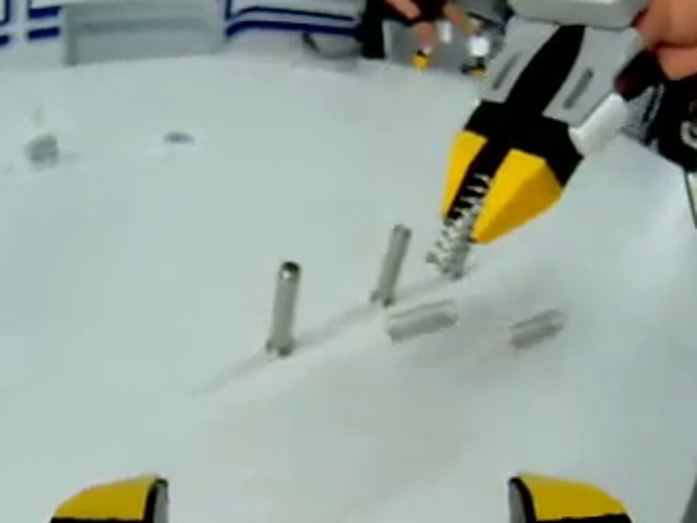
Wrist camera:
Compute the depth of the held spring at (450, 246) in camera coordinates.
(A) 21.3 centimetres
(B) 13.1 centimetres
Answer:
(A) 21.3 centimetres
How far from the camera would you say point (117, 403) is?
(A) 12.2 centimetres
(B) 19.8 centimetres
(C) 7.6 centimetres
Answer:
(B) 19.8 centimetres
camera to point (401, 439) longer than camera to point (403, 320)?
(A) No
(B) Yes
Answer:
(A) No
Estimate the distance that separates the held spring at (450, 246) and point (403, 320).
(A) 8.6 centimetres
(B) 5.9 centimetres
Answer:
(A) 8.6 centimetres
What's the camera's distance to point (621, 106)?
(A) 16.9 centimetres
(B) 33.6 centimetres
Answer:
(A) 16.9 centimetres
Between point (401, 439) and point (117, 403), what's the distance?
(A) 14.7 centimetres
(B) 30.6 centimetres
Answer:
(A) 14.7 centimetres
